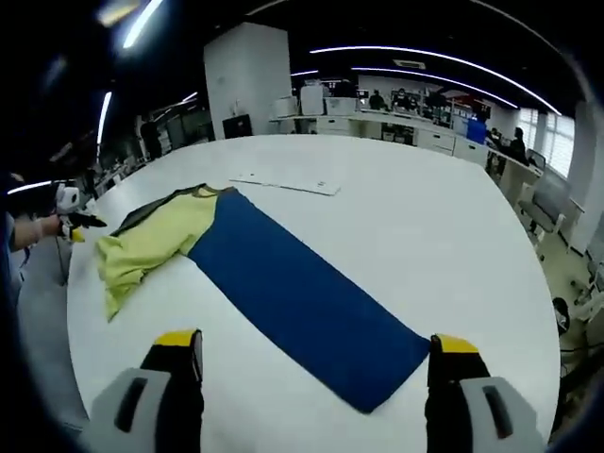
The estimated depth of the point at 175,125 from the camera is 3613 millimetres.
From the lens, the point at 169,164 is about 872 millimetres away.
Between the point at 315,284 and the point at 206,262, the one more in the foreground is the point at 315,284.
The point at 308,99 lies at roughly 1930 millimetres from the camera.
The point at 175,125 lies at a distance from the point at 169,164 of about 4695 millimetres.
